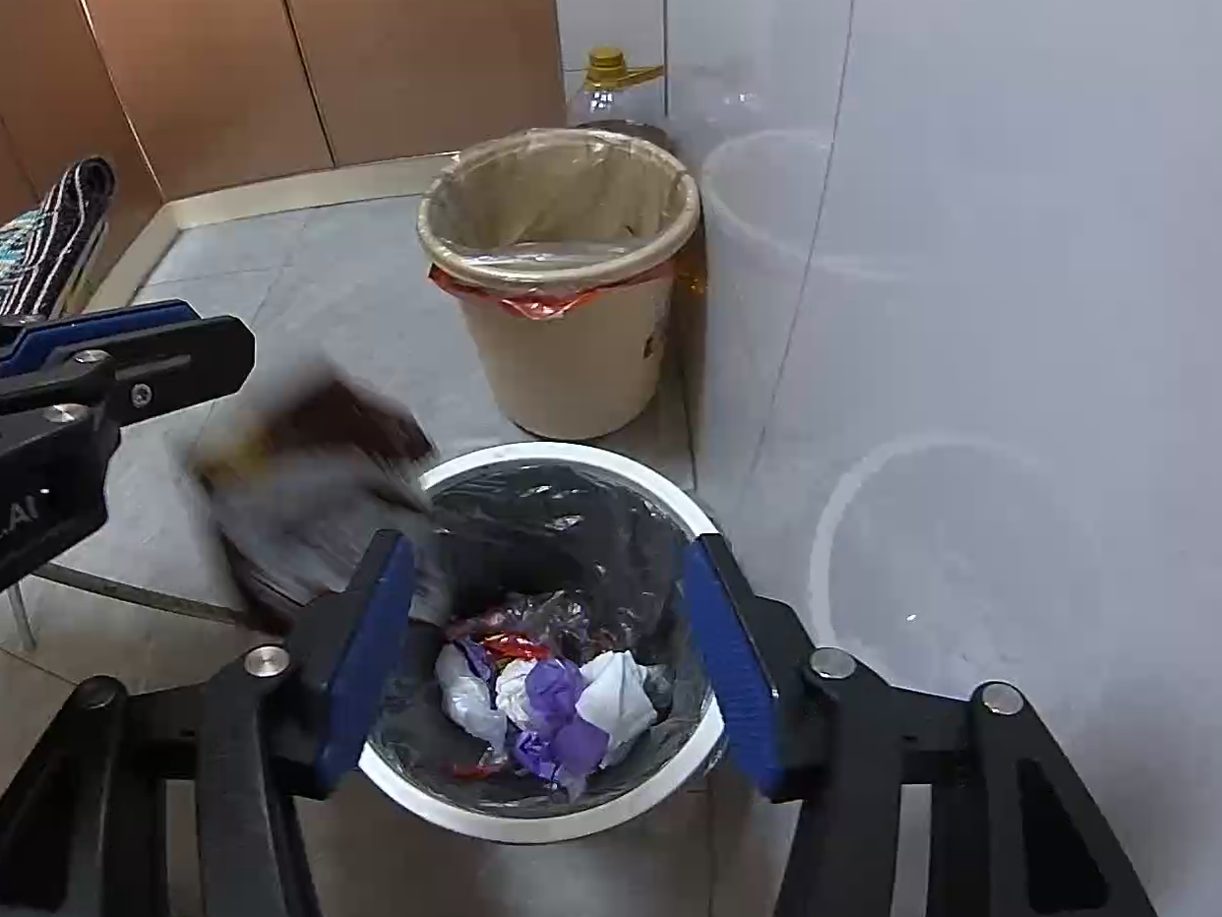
Measure longest side of the bin at (585, 199). Answer in inches.
13
How far off is the bin at (585, 199) from whoever took this picture, in inches?
27
How far back from the lens is the yellow cap at (608, 70), in inches?
25
